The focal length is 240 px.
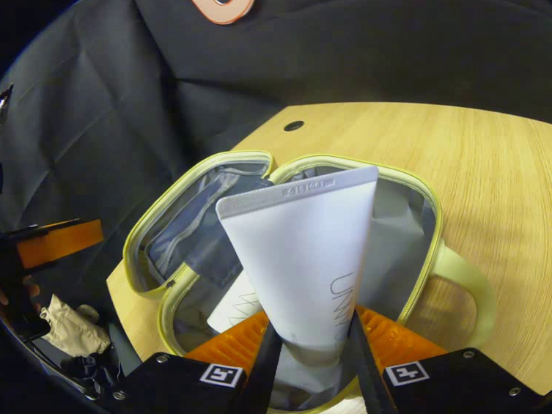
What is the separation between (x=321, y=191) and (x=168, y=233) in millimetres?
357

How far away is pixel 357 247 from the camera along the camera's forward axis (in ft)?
0.27

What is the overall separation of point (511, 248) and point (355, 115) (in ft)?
1.40

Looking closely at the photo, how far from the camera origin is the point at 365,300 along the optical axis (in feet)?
0.66

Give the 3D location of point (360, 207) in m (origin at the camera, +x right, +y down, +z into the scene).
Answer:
(0.028, 0.000, 0.076)

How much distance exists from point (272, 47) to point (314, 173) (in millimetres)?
432

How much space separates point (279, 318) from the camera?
4.00 inches

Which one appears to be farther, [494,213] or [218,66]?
[218,66]

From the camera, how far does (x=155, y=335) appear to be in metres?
0.29

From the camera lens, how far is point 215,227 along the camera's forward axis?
0.908 ft

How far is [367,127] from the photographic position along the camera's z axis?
41.3 cm

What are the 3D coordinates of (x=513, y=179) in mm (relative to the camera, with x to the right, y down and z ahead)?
(318, -45, 194)

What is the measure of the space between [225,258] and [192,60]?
746 millimetres

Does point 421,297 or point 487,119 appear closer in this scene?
point 421,297

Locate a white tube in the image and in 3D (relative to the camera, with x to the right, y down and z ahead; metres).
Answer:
(305,252), at (0.010, 0.017, 0.078)

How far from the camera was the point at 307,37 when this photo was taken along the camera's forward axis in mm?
379

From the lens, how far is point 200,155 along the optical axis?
2.960 ft

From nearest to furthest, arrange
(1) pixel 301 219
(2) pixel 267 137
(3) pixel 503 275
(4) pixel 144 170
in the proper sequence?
1. (1) pixel 301 219
2. (3) pixel 503 275
3. (2) pixel 267 137
4. (4) pixel 144 170
